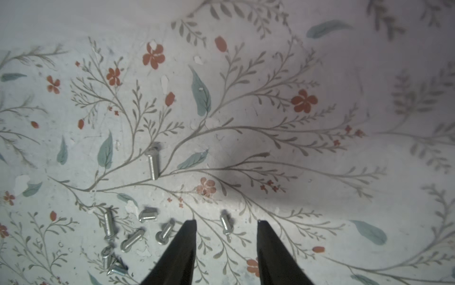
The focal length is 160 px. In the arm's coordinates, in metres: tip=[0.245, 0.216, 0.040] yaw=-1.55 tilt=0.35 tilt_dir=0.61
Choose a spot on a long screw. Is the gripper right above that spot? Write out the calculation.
Long screw: pixel (109, 230)
Going straight down, the gripper lands at: (233, 203)
Error right in the image ≈ -0.112 m
Error up in the image ≈ -0.035 m
Image right, in the arm's axes = (cos(yaw), sin(yaw)) = (cos(-1.55), sin(-1.55)) = (0.021, -1.000)
Image up, in the arm's axes = (-sin(yaw), cos(yaw)) = (1.000, 0.021)
Move = error right × image right + error up × image up = -0.112 × (0.021, -1.000) + (-0.035) × (1.000, 0.021) = (-0.037, 0.111) m
Goal = tip + move = (0.245, 0.216) + (-0.037, 0.111) = (0.208, 0.327) m
Distance to move = √((-0.037)² + 0.111²) = 0.117 m
Lined up (within 0.02 m)? 0.117 ≥ 0.02, so no
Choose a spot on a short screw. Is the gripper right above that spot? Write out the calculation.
Short screw: pixel (225, 221)
Going straight down, the gripper lands at: (233, 203)
Error right in the image ≈ -0.006 m
Error up in the image ≈ -0.012 m
Image right, in the arm's axes = (cos(yaw), sin(yaw)) = (cos(-1.55), sin(-1.55)) = (0.021, -1.000)
Image up, in the arm's axes = (-sin(yaw), cos(yaw)) = (1.000, 0.021)
Move = error right × image right + error up × image up = -0.006 × (0.021, -1.000) + (-0.012) × (1.000, 0.021) = (-0.012, 0.006) m
Goal = tip + move = (0.245, 0.216) + (-0.012, 0.006) = (0.233, 0.222) m
Distance to move = √((-0.012)² + 0.006²) = 0.013 m
Lined up (within 0.02 m)? 0.013 < 0.02, so yes
